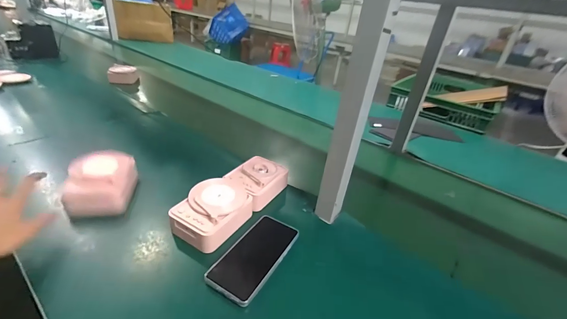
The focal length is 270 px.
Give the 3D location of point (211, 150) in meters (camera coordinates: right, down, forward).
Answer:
(-0.257, -0.031, 0.969)

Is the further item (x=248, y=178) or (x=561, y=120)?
(x=561, y=120)

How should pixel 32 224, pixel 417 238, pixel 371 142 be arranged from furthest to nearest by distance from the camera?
pixel 371 142
pixel 417 238
pixel 32 224

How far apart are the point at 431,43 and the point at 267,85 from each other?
1.054m

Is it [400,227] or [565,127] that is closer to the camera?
[400,227]

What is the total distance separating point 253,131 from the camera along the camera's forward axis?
1.020 m

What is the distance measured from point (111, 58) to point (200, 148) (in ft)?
5.540

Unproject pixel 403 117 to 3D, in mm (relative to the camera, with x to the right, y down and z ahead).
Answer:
(352, -123, 797)

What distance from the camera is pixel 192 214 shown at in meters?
0.454

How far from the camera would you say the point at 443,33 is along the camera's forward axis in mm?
683

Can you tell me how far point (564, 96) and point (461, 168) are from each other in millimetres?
479

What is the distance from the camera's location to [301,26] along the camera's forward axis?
1.629 m

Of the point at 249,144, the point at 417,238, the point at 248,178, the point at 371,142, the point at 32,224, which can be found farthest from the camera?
the point at 249,144

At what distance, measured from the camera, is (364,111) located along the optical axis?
42.6cm

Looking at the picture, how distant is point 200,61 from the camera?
182.1cm

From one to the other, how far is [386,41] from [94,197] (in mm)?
553

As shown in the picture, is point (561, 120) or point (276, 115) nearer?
point (561, 120)

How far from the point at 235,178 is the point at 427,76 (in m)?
0.580

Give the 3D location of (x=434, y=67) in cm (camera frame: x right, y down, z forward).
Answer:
(40.8, -24.9, 73.3)

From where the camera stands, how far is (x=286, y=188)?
60.7cm

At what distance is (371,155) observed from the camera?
0.887m

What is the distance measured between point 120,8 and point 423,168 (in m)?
2.038

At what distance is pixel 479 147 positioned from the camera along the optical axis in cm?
103.3
